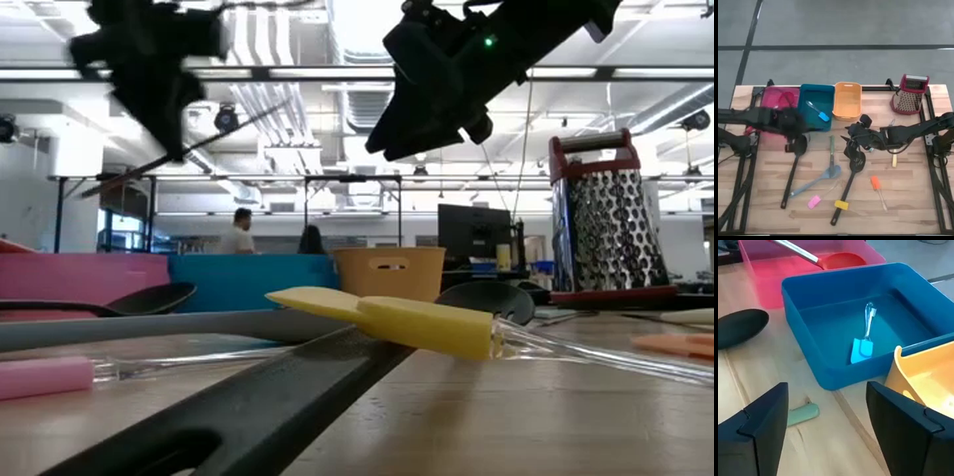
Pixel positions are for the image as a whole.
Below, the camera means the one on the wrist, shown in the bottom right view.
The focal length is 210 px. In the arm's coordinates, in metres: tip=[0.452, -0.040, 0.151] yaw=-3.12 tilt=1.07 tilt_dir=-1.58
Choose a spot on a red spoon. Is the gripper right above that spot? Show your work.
Red spoon: pixel (842, 259)
Going straight down, the gripper lands at: (813, 468)
Gap right in the image ≈ 0.064 m
Gap up in the image ≈ 0.408 m
Image right, in the arm's axes = (cos(yaw), sin(yaw)) = (cos(-3.12), sin(-3.12)) = (-1.000, -0.022)
Image up, in the arm's axes = (-sin(yaw), cos(yaw)) = (0.022, -1.000)
Move = gap right * image right + gap up * image up = 0.064 * (-1.000, -0.022) + 0.408 * (0.022, -1.000) = (-0.055, -0.409) m
Target = tip + move = (0.452, -0.040) + (-0.055, -0.409) = (0.397, -0.449) m
Length of the move = sqrt((-0.055)^2 + (-0.409)^2) = 0.413 m
Lined up (within 0.02 m)? 0.413 >= 0.02, so no
